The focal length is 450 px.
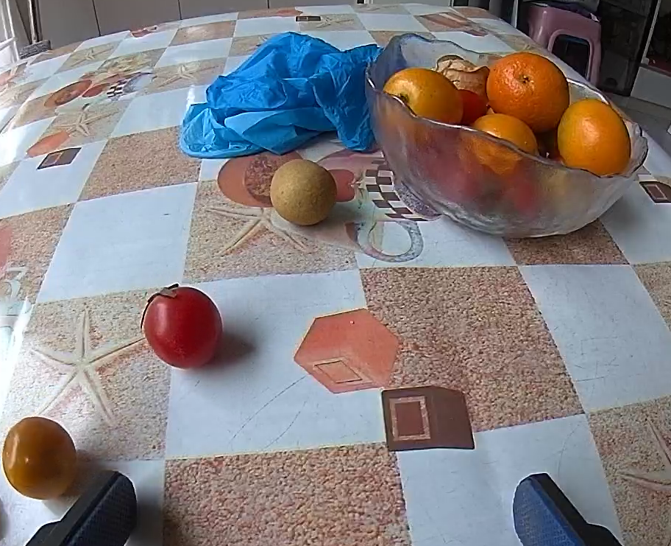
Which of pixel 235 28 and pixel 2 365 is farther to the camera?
pixel 235 28

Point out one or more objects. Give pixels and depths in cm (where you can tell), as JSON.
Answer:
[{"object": "brown round fruit", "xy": [302, 192], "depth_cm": 16.9}, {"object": "glass bowl", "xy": [509, 188]}, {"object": "large red tomato", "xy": [181, 326], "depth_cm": 12.5}, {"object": "crumpled blue plastic bag", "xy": [282, 96], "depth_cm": 21.4}]

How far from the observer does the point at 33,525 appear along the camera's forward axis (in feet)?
0.305

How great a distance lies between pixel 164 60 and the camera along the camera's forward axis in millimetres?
348

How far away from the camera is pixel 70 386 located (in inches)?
4.98

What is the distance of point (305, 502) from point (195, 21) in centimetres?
51.5

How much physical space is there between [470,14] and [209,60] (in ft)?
1.063

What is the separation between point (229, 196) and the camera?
0.642ft

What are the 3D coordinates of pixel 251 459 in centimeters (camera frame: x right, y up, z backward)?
(-2.3, -4.9, -11.3)

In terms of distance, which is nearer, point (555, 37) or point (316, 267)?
point (316, 267)

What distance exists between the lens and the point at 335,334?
0.143m

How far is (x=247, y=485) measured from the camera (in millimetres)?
107

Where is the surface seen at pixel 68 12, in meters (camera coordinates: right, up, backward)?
(-0.861, 0.912, -1.144)

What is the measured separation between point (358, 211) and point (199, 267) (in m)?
0.069

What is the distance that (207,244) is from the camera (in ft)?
0.568

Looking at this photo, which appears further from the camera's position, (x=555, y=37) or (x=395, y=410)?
(x=555, y=37)

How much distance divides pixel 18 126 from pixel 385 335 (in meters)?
0.329

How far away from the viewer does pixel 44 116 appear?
0.288 m
